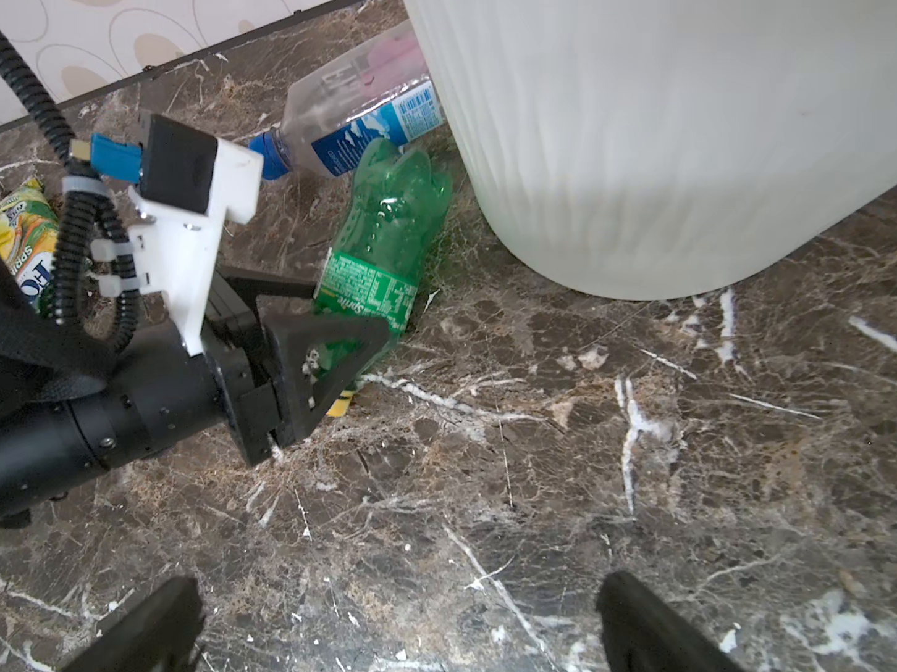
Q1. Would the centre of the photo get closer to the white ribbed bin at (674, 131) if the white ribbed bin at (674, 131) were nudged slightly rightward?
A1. No

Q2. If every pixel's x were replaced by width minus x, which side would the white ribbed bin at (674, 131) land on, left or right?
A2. Left

